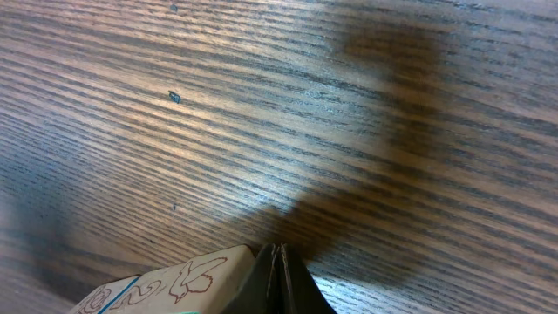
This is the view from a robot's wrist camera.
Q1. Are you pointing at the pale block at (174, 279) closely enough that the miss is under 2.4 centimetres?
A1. nope

